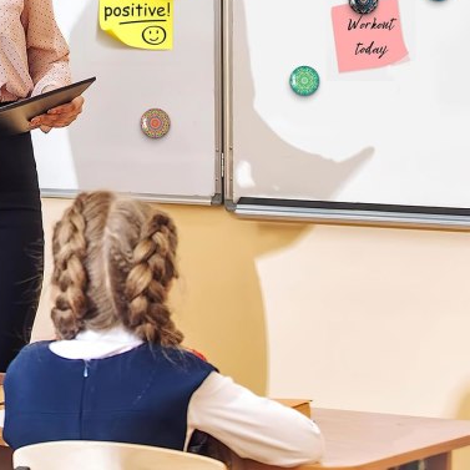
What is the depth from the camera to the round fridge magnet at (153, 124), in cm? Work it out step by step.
Edges: (155, 108), (155, 140)
Physical span across the view ≈ 8.3 cm
Apparent span = 140 − 108 = 32 px
Focal length ≈ 2420 px
Distance = focal length × physical span ÷ apparent span = 2420 × 8.3 ÷ 32 = 627.7 cm
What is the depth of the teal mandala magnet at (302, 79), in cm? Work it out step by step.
Edges: (304, 65), (304, 97)
Physical span across the view ≈ 8.0 cm
Apparent span = 97 − 65 = 32 px
Distance = focal length × physical span ÷ apparent span = 2420 × 8.0 ÷ 32 = 605.0 cm
